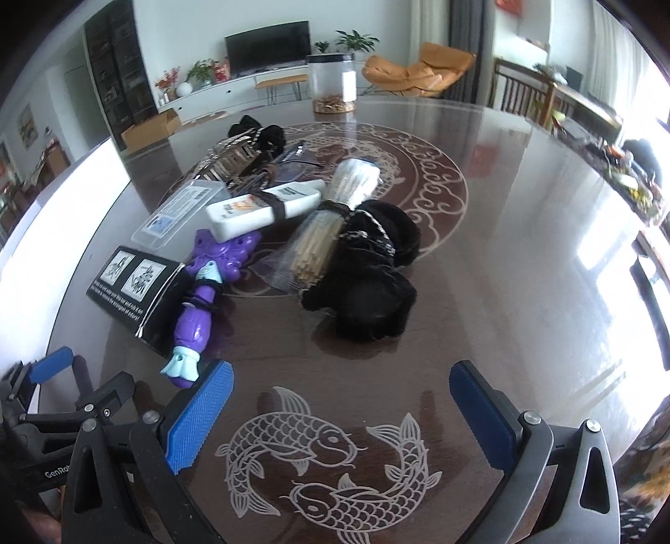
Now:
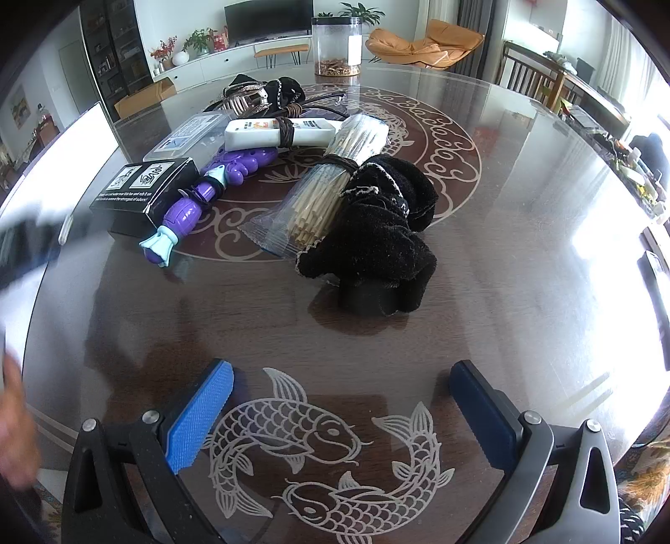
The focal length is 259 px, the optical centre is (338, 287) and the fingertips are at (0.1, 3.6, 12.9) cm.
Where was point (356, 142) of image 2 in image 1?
[349, 187]
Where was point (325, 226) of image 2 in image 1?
[323, 266]
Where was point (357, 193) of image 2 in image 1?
[348, 238]
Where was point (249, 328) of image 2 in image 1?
[262, 353]
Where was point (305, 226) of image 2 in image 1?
[306, 267]
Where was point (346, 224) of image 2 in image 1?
[340, 265]
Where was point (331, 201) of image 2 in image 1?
[328, 244]
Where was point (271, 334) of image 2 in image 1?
[281, 358]
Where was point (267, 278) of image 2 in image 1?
[276, 311]
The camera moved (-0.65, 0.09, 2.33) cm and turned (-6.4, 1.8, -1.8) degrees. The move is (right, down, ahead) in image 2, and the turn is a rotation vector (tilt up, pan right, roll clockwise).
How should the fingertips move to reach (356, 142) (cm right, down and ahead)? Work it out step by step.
Same point in image 1: (349, 187)
Lens distortion: too large to triangulate
Estimated depth: about 15.6 cm
Right of the camera: about 1.2 cm
Down from the camera: about -9.8 cm
Offset = (right, down, depth) - fingertips = (1.2, -9.8, 15.6) - (0.1, 3.6, 12.9) = (1.1, -13.4, 2.7) cm
Would the fingertips close on that exact spot? no
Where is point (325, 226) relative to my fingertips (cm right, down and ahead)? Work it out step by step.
Same point in image 1: (323, 266)
Lens distortion: small
With the camera's turn undone = (323, 266) rotated by (6.4, -1.8, 1.8) degrees = (316, 236)
Disparity in y = 236 - 226 = 10 px
Pixels from centre = 236 - 287 = -51 px
Depth = (focal length * move down - pixels from centre * move ahead) / disparity = (259 * 0.09 - (-51) * 2.33) / 10 = (23.31 - (-118.83)) / 10 = 142.14 / 10 = 14.2 cm
Right of the camera = (x - centre x) * depth / focal length = (325 - 338) * 14.2 / 259 = -0.7 cm
Down from the camera = (y - centre y) * depth / focal length = (226 - 287) * 14.2 / 259 = -3.3 cm
Offset = (right, down, depth) - fingertips = (-0.7, -3.3, 14.2) - (0.1, 3.6, 12.9) = (-0.8, -6.9, 1.3) cm
Would the fingertips close on that exact spot? no
